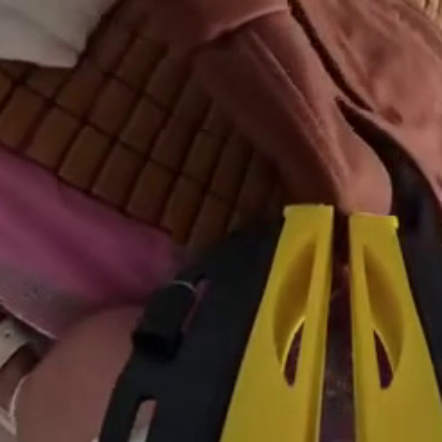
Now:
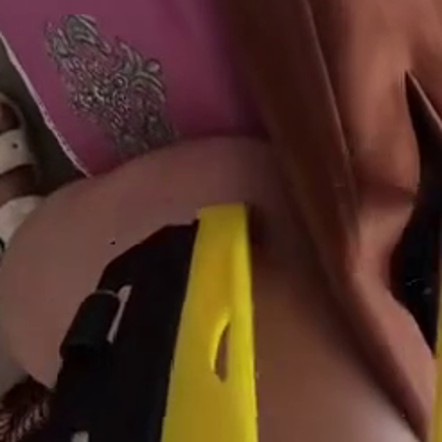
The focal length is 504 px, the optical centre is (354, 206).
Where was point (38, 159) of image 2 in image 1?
[30, 337]
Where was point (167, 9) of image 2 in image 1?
[24, 248]
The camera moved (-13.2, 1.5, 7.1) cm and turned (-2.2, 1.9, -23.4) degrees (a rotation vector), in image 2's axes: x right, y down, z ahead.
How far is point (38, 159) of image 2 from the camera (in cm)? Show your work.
Match in image 1: (30, 337)
Lens distortion: too large to triangulate
Depth by eye ≈ 51.5 cm
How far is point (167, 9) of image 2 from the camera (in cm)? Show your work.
Match in image 1: (24, 248)
Lens distortion: too large to triangulate
Depth by eye ≈ 20.9 cm
